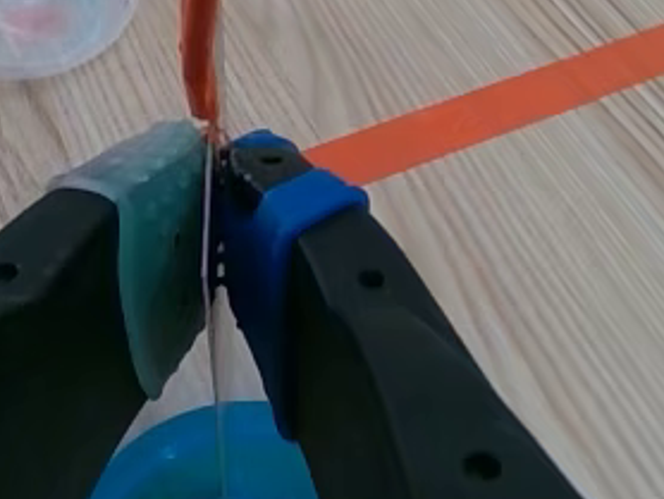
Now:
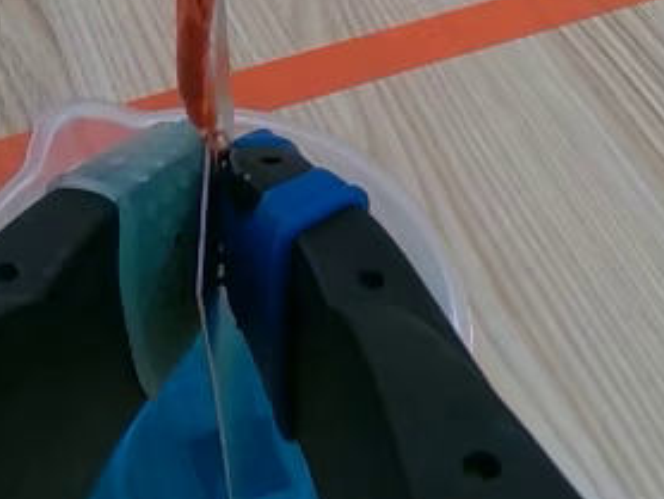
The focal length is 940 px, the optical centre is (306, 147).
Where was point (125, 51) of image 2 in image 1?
hidden
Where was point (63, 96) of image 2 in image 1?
hidden
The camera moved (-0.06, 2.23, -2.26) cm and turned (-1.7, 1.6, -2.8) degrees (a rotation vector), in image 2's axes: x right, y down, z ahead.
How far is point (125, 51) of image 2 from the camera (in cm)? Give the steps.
Same point in image 1: hidden, so can't triangulate
Estimated depth: about 31.8 cm
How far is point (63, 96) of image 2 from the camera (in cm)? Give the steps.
Same point in image 1: hidden, so can't triangulate
Estimated depth: about 30.5 cm
